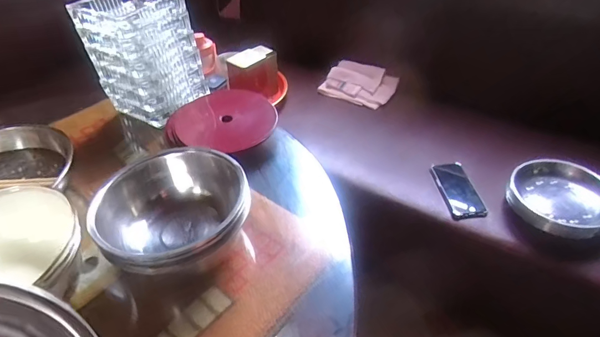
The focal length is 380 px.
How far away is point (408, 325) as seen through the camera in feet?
3.371

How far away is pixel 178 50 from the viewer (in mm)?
730

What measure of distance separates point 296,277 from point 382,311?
25.48 inches

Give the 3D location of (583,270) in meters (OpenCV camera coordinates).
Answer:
(0.549, 0.198, 0.741)

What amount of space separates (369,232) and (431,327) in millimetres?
302

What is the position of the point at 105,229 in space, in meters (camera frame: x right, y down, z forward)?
(-0.243, 0.076, 0.477)

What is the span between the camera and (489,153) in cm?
95.2

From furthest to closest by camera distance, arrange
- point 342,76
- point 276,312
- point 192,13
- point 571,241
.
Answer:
point 192,13
point 342,76
point 571,241
point 276,312

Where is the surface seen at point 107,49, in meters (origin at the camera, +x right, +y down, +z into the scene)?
(-0.348, -0.216, 0.692)

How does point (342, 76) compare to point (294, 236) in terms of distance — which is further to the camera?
point (342, 76)

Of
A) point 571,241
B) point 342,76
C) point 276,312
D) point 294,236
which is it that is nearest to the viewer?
point 276,312

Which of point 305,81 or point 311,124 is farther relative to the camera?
point 305,81

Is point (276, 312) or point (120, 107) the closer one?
point (276, 312)

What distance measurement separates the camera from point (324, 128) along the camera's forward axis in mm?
1115

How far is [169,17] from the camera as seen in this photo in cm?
68.8

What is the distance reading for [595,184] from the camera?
0.779m

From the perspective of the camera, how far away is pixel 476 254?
0.844 m

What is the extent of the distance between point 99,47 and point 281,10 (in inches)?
25.05

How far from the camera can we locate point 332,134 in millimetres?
1102

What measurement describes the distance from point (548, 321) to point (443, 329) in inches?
9.57

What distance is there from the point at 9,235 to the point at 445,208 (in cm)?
78.5

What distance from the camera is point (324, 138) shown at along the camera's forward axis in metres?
1.118

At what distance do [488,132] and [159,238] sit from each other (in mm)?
831
